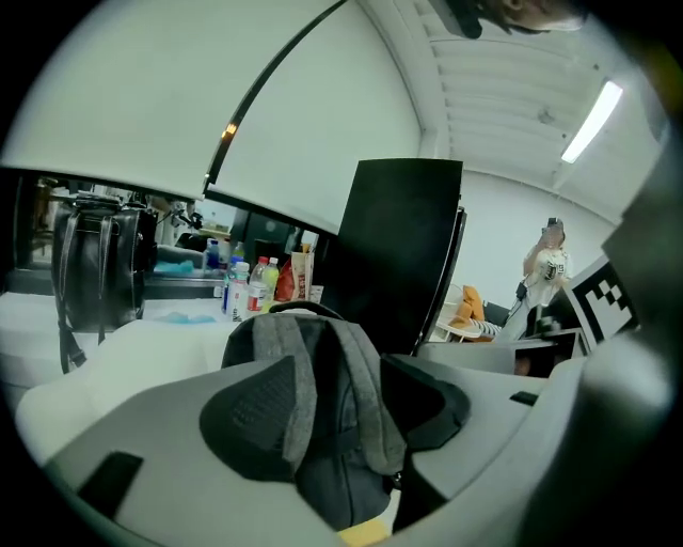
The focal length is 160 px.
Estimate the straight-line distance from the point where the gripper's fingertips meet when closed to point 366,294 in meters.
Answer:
0.375

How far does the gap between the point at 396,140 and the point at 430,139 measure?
3.005ft

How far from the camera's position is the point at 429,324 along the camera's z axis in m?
0.682

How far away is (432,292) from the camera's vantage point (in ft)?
1.252

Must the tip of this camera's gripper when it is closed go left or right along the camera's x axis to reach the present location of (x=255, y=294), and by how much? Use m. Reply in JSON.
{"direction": "left", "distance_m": 0.309}

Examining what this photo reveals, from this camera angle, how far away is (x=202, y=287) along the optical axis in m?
0.511

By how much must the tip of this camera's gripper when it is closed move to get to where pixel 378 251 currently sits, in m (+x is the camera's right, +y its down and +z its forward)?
(0.099, -0.120, 0.355)

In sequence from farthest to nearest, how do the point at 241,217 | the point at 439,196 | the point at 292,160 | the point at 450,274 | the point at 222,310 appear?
the point at 241,217
the point at 450,274
the point at 292,160
the point at 222,310
the point at 439,196

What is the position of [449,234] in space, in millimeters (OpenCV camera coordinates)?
(275, -102, 362)

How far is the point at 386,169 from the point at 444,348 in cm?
52.7

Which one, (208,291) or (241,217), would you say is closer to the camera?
(208,291)

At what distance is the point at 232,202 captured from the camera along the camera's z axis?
473mm

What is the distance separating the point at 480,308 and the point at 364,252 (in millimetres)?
2320

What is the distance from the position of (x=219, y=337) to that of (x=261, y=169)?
0.545 meters

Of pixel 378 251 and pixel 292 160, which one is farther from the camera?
pixel 292 160

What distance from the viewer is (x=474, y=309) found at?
176.3 cm

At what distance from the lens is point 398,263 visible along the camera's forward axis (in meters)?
0.431

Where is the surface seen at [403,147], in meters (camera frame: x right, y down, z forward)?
(0.605, -1.239, 1.286)

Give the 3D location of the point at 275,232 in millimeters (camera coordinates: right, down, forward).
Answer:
(-520, -330, 1194)

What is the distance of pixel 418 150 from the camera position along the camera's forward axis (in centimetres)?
161.2

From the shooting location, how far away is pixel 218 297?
54.9cm

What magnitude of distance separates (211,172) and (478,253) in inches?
118.46

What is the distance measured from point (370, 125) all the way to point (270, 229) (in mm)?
1023

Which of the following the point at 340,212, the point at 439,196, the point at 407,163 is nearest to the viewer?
the point at 439,196

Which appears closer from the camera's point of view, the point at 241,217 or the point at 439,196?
the point at 439,196

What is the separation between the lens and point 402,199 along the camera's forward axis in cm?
42.7

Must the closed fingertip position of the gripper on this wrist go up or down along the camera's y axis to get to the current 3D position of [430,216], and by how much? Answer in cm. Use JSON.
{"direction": "up", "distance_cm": 20.9}
